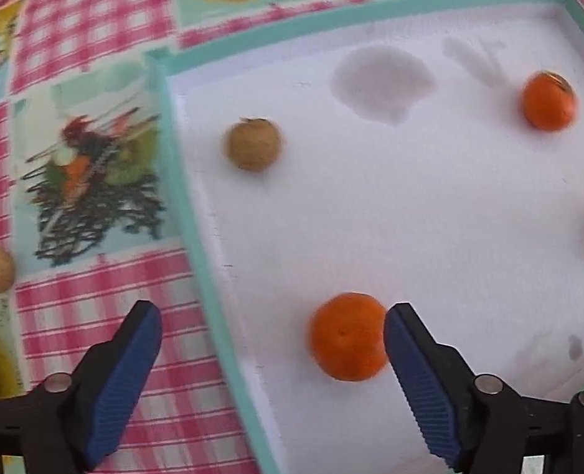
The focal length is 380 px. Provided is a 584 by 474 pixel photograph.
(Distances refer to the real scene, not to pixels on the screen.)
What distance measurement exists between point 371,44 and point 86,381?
0.687 feet

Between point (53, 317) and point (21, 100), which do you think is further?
point (21, 100)

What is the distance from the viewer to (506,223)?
177 millimetres

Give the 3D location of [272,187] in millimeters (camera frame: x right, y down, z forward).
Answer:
(-9, -23, 179)

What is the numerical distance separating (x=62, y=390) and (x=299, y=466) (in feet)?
0.41

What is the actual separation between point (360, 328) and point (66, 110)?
198mm

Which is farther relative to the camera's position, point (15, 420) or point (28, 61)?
point (28, 61)

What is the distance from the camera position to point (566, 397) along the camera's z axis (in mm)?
155

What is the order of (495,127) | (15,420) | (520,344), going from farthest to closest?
(495,127) > (520,344) > (15,420)

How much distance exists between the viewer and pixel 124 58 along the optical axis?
0.19m

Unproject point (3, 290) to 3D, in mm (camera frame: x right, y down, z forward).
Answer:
(-155, 33, 163)

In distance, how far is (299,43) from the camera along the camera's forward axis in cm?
18.3

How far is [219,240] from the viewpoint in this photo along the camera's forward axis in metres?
0.17

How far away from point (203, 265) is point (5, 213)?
0.453 ft

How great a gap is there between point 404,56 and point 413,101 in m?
0.03

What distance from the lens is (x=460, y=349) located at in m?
0.17

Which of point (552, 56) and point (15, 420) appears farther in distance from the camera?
point (552, 56)

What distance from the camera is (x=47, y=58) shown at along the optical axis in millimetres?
194

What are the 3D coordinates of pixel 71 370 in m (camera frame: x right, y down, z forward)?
(-0.111, 0.071, 0.163)

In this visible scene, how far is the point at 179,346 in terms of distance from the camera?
0.17m

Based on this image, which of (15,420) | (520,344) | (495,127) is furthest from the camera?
(495,127)

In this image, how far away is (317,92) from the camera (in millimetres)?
189

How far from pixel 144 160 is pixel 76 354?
0.11 meters
